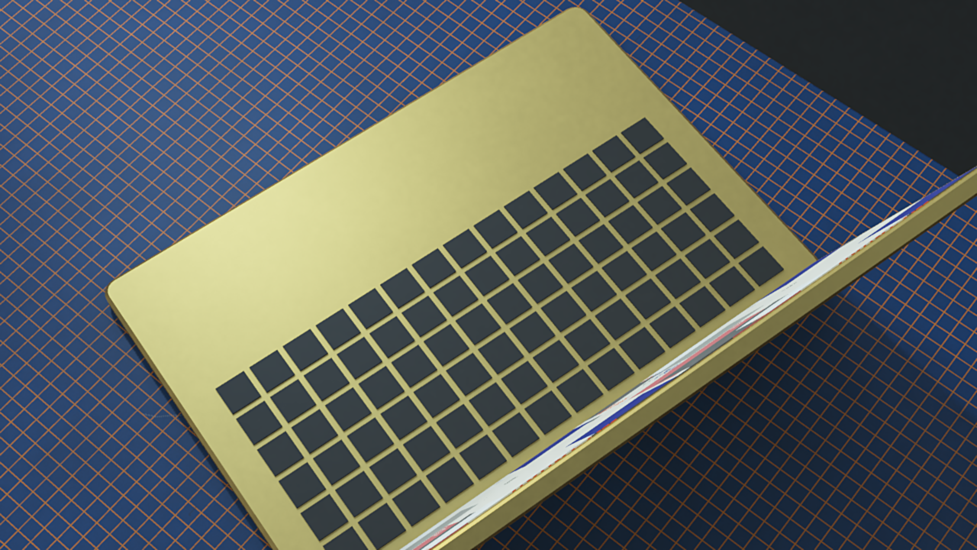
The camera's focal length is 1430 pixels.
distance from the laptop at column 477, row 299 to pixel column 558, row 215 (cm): 6.2
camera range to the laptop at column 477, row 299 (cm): 70.5
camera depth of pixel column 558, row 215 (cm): 72.5
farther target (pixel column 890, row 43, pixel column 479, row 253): pixel column 890, row 43
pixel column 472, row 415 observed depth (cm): 67.7
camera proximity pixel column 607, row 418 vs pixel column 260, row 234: pixel column 607, row 418
